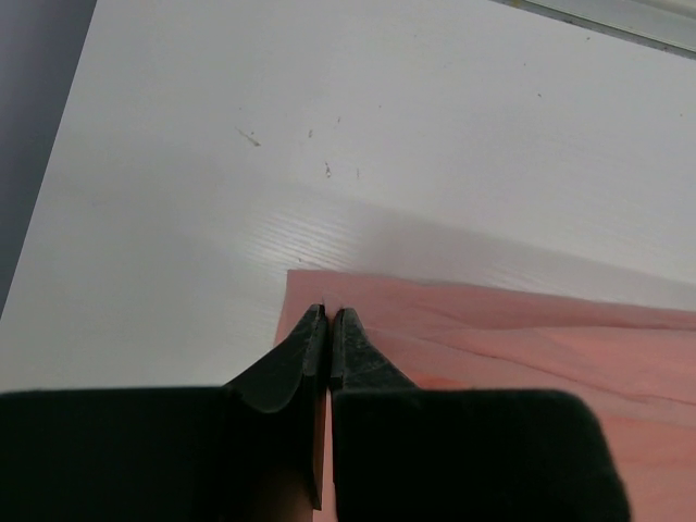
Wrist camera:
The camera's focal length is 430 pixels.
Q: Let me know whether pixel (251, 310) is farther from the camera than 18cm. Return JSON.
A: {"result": true}
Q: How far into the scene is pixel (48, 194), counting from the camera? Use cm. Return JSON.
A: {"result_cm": 28.0}
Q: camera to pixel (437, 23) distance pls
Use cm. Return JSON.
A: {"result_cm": 27.0}
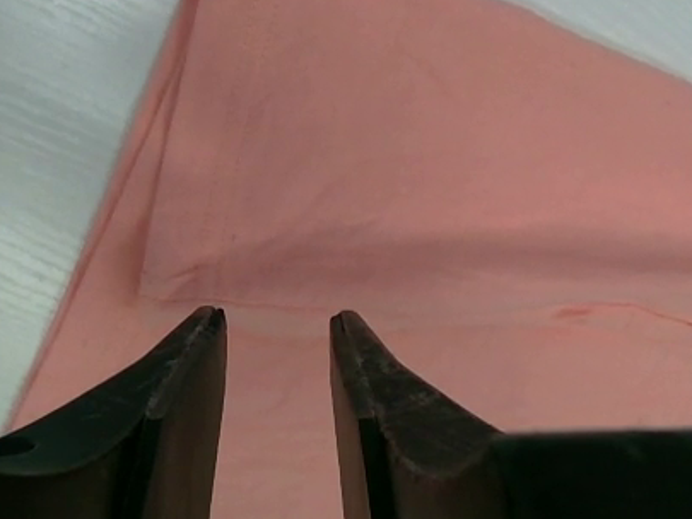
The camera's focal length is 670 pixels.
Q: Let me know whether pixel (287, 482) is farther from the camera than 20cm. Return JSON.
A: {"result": true}
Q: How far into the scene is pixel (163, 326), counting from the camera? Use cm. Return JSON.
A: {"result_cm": 23.1}
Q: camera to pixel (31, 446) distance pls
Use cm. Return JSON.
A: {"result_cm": 7.2}
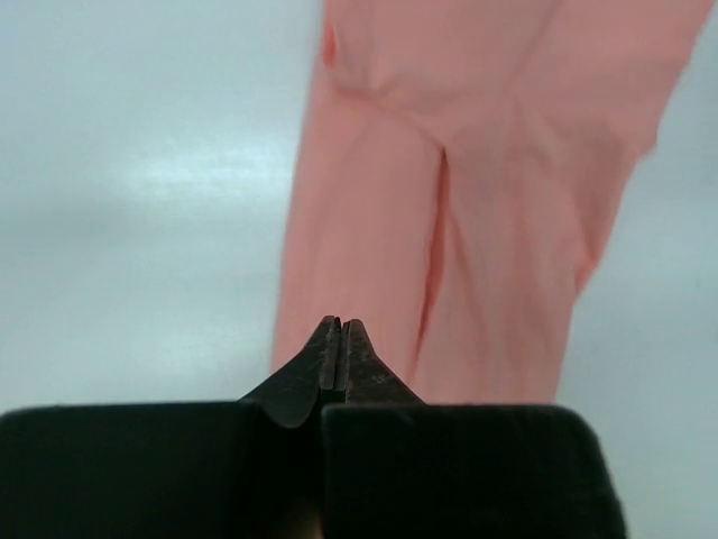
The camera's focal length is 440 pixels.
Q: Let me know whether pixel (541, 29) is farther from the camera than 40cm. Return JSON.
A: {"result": false}
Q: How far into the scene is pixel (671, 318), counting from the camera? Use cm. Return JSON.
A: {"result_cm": 30.6}
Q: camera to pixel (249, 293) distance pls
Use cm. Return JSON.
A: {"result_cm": 29.6}
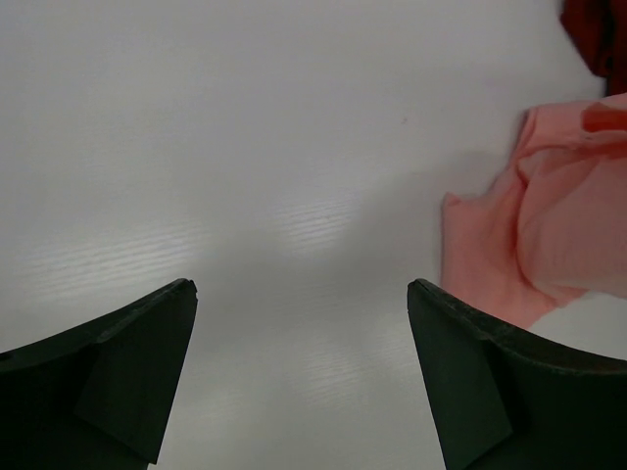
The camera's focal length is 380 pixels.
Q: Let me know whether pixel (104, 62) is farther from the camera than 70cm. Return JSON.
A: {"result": false}
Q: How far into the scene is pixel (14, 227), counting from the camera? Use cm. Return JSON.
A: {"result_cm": 28.2}
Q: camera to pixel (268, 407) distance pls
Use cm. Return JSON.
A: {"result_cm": 32.2}
